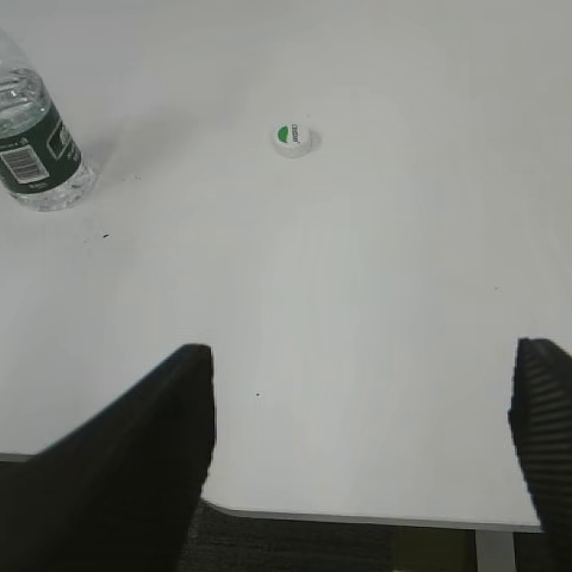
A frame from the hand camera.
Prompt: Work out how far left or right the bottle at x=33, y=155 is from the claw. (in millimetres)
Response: left by 223 mm

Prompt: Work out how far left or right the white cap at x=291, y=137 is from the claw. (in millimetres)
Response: left by 55 mm

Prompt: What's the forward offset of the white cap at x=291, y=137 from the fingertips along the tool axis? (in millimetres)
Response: ~388 mm

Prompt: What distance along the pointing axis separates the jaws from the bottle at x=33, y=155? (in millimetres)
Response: ~307 mm

